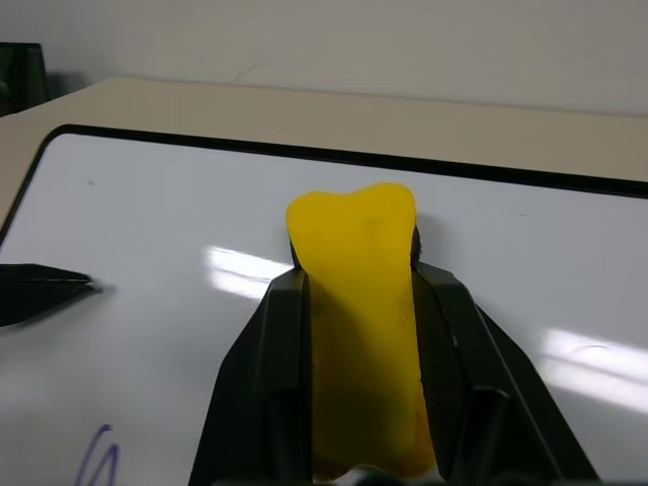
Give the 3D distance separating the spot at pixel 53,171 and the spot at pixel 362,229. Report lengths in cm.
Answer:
14.6 cm
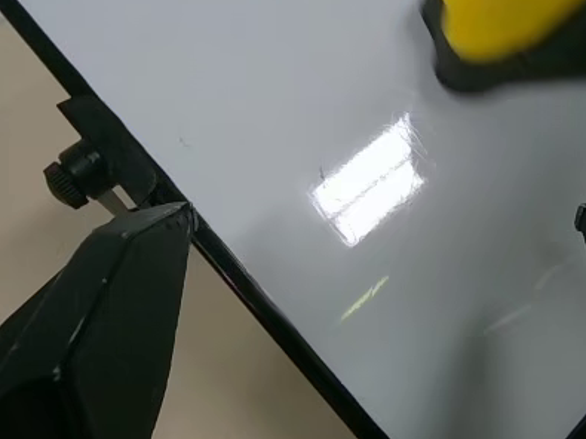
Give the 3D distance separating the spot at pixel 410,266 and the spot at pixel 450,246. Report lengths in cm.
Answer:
1.1 cm
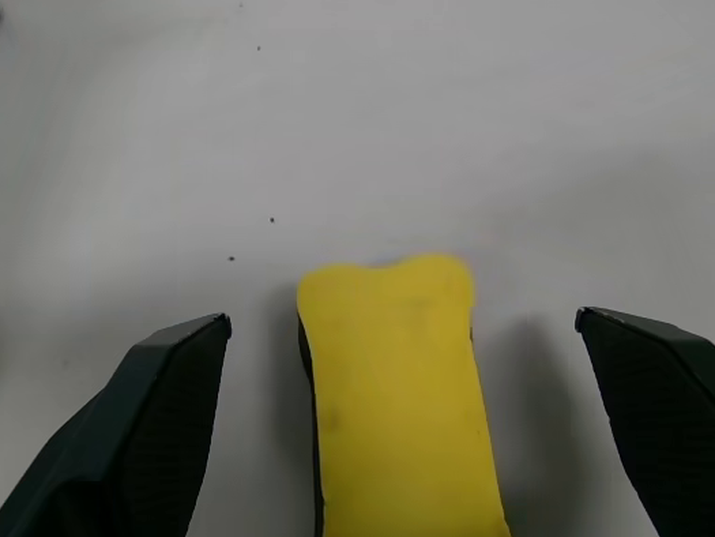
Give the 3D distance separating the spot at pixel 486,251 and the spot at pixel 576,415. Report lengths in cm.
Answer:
4.0 cm
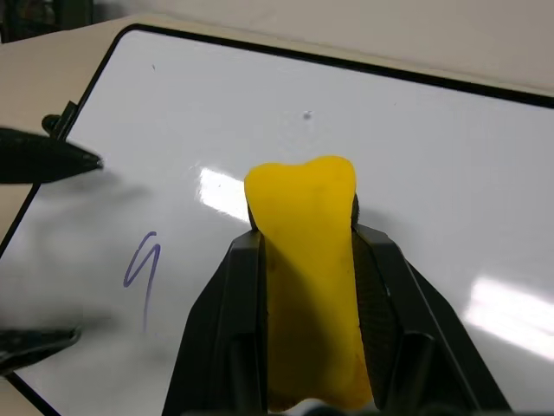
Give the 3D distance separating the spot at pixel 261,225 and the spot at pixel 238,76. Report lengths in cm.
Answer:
10.1 cm
